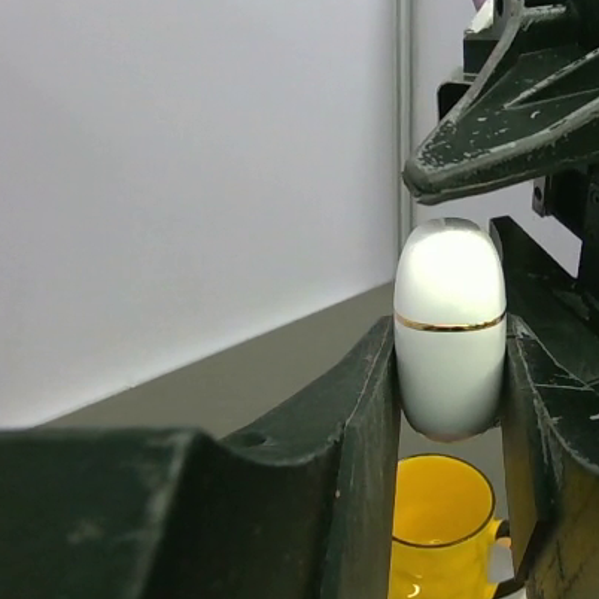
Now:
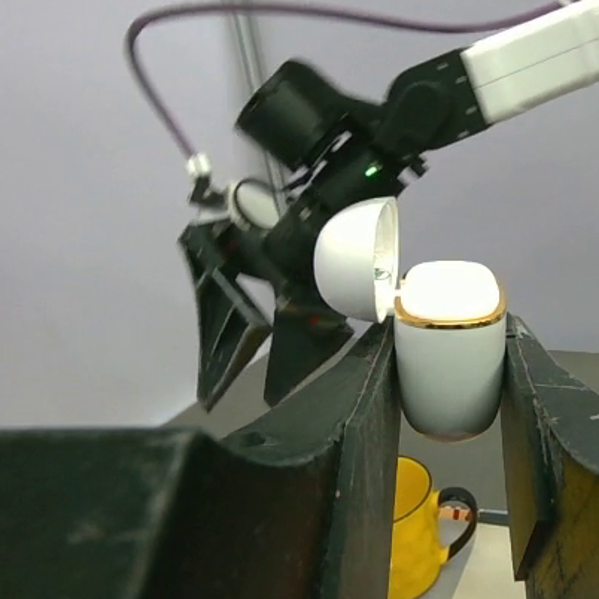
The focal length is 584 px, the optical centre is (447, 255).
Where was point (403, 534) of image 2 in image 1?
[446, 562]
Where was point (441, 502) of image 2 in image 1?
[500, 535]
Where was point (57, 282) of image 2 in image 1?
[165, 178]
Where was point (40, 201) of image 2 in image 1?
[164, 92]
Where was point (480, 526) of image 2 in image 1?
hidden
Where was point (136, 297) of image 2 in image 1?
[239, 210]
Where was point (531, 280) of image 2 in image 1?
out of view
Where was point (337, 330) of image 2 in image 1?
hidden
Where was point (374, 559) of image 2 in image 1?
on the gripper
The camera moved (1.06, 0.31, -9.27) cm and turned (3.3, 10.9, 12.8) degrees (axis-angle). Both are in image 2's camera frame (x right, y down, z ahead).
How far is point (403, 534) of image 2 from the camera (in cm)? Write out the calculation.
Same point in image 1: (446, 562)
Lens distortion: small
Corrected for the turn = (446, 562) rotated by (-3.3, -10.9, -12.8) degrees = (408, 613)
Parallax in y = 613 − 534 = 79 px
Pixels from centre = 613 − 255 = 358 px
Depth = (focal length × move down − pixels from centre × move ahead) ÷ parallax = (584 × 0.31 − 358 × (-9.27)) ÷ 79 = (181.04 − (-3318.66)) ÷ 79 = 3499.7 ÷ 79 = 44.3 cm
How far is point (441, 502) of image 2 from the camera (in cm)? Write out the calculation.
Same point in image 1: (500, 535)
Lens distortion: small
Corrected for the turn = (500, 535) rotated by (-3.3, -10.9, -12.8) degrees = (455, 568)
Parallax in y = 568 − 502 = 66 px
Pixels from centre = 568 − 255 = 313 px
Depth = (focal length × move down − pixels from centre × move ahead) ÷ parallax = (584 × 0.31 − 313 × (-9.27)) ÷ 66 = (181.04 − (-2901.51)) ÷ 66 = 3082.55 ÷ 66 = 46.7 cm
